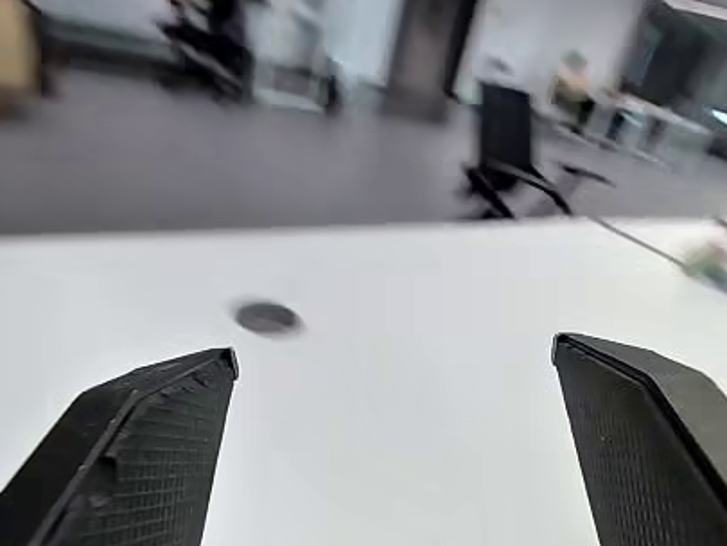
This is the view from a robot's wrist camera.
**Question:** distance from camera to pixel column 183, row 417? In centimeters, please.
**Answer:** That's 7.8 cm.

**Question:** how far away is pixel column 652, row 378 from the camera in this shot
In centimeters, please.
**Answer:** Roughly 7.0 cm from the viewpoint.

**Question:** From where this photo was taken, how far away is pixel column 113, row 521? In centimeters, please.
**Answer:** The depth is 5.7 cm.

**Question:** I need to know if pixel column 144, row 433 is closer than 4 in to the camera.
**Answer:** yep

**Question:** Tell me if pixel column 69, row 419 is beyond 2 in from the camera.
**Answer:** yep

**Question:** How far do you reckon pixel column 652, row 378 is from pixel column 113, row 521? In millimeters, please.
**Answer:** My estimate is 68 mm.

